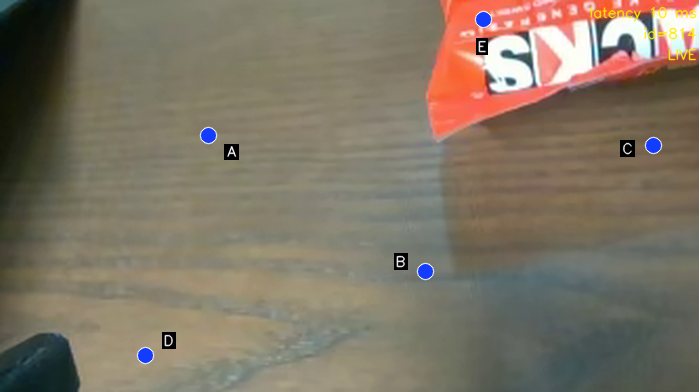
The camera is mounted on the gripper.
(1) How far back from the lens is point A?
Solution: About 247 mm.
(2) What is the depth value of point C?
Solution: About 202 mm.
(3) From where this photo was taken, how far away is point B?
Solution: About 204 mm.
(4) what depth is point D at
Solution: About 215 mm.
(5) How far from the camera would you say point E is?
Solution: About 202 mm.
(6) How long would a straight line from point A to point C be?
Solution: About 150 mm.
